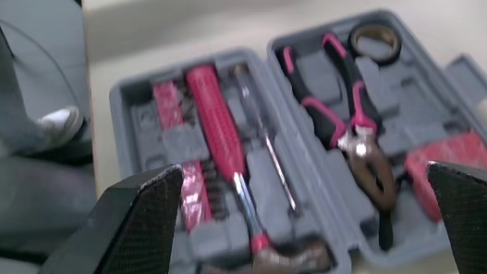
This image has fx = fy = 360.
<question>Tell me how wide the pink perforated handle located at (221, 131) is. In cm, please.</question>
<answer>2 cm</answer>
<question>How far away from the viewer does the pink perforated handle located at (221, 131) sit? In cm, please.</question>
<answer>26 cm</answer>
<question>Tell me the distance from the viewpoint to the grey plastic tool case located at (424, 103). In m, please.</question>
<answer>0.27 m</answer>
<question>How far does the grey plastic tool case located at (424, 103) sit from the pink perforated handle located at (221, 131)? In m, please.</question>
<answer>0.15 m</answer>
